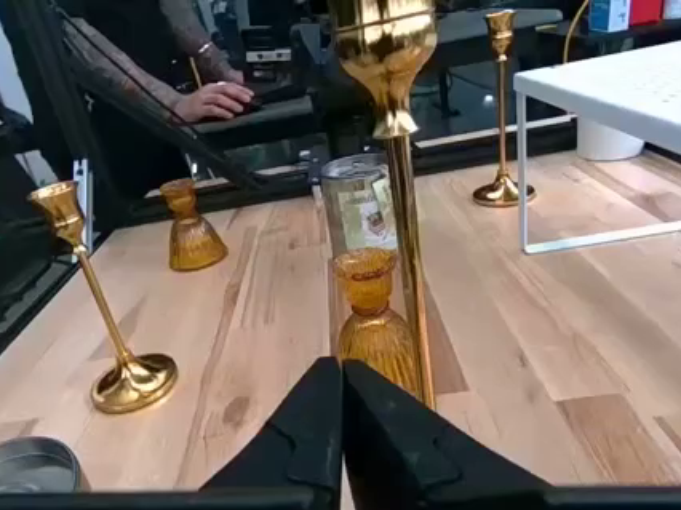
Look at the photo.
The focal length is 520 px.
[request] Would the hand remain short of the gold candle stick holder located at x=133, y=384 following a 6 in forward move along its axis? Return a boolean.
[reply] true
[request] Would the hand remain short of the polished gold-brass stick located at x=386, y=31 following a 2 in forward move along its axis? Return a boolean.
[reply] false
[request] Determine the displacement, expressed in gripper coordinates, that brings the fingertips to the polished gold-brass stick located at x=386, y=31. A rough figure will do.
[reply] 1 cm to the right / 7 cm up / 3 cm forward
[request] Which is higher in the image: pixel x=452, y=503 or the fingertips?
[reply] the fingertips
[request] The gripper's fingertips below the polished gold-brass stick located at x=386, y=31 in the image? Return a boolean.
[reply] true
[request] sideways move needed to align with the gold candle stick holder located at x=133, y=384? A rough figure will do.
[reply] 14 cm to the left
